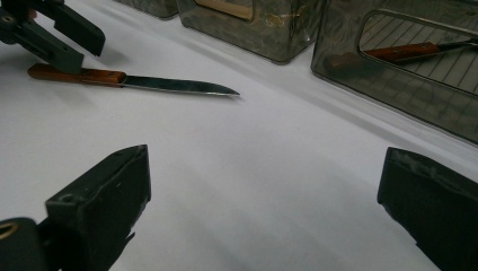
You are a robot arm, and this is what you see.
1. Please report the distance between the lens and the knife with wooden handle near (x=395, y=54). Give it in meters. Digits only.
0.204
